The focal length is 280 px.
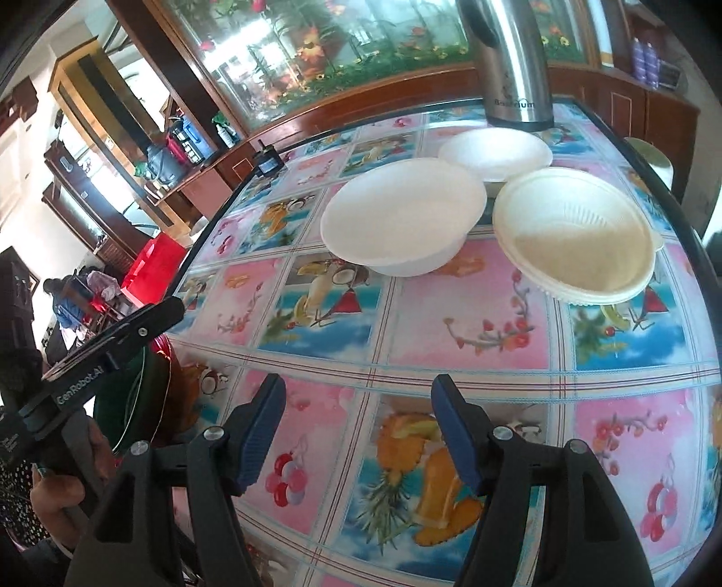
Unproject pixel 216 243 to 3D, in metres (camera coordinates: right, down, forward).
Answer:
(-0.255, -0.112, 0.450)

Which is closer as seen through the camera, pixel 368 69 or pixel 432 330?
pixel 432 330

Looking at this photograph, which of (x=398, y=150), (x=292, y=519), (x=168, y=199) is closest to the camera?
(x=292, y=519)

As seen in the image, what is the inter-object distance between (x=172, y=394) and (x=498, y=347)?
31.4cm

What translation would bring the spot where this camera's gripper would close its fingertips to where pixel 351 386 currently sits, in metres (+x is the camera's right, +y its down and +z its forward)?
(-0.006, 0.023, 0.071)

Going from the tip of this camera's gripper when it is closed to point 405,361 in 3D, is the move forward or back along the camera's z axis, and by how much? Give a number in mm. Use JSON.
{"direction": "forward", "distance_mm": 66}

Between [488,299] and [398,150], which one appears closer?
[488,299]

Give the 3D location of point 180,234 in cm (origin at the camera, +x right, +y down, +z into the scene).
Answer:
(-150.1, -60.3, 195.3)

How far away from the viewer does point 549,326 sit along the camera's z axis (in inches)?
6.38

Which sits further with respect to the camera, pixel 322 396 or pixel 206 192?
pixel 206 192

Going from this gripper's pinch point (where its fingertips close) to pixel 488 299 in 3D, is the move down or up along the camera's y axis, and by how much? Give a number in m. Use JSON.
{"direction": "up", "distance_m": 0.041}

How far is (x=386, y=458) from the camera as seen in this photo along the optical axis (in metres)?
0.160

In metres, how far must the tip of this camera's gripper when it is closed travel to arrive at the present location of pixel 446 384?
0.044

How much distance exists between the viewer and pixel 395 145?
1.268ft

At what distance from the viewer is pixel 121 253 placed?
8.953 ft

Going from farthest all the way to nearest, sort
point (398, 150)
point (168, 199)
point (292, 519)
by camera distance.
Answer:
1. point (168, 199)
2. point (398, 150)
3. point (292, 519)

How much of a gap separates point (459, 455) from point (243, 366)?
227mm

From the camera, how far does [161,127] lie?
4.609 feet

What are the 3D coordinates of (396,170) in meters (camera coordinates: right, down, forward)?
(0.038, -0.133, 0.251)

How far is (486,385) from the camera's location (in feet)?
0.530

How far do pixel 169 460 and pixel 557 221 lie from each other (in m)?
0.302

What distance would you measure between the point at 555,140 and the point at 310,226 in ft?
1.215

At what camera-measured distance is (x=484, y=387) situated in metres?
0.161

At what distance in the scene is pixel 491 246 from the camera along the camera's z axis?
0.219 metres

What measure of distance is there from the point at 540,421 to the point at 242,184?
2.264ft

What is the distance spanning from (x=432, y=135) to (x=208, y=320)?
42.2cm

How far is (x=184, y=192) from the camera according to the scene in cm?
141.7
